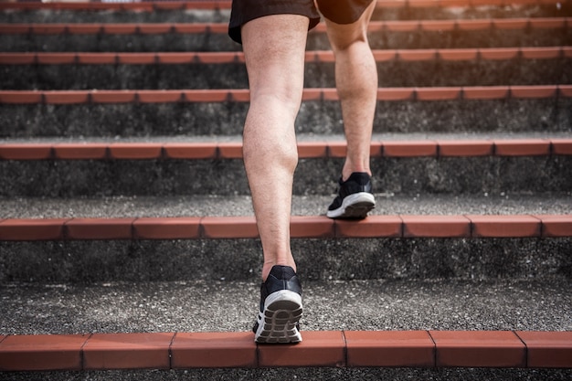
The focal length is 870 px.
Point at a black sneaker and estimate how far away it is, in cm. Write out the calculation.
Location: (280, 307)
Edge pixels: (275, 342), (285, 266)
Span in pixels = sqrt((285 - 275)^2 + (342 - 266)^2) = 77 px
True span ≈ 16.5 cm
Distance from the camera = focal length * true span / span in pixels = 870 * 16.5 / 77 = 186.4 cm
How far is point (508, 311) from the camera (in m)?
2.149
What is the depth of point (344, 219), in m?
2.433
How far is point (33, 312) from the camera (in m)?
2.180
